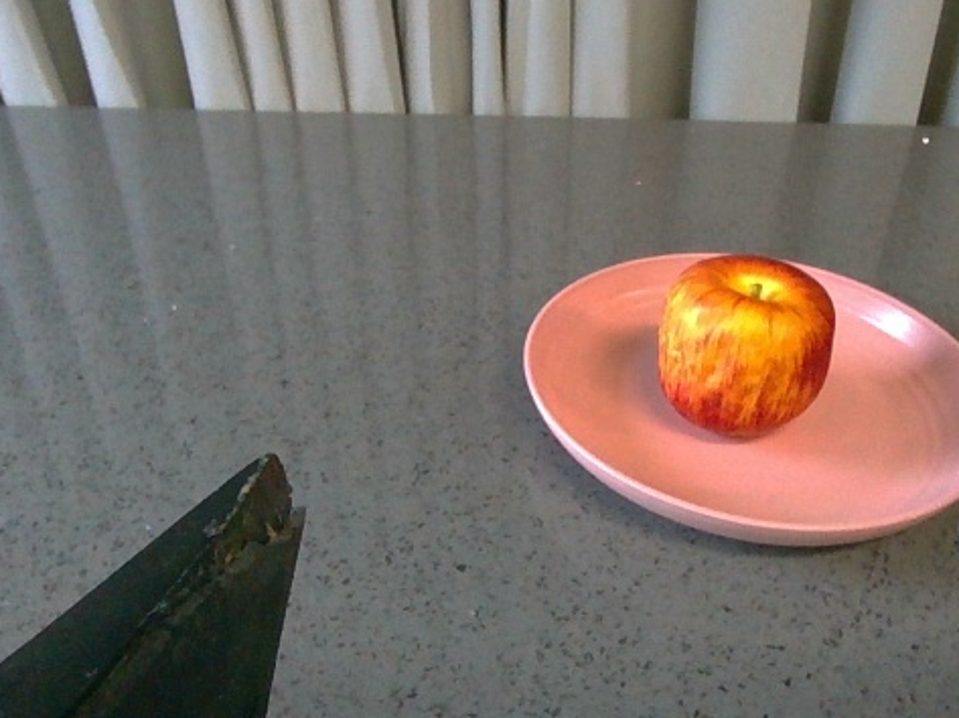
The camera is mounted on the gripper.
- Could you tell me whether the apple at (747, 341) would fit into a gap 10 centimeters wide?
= Yes.
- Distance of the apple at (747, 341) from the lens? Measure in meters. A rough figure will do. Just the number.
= 0.30
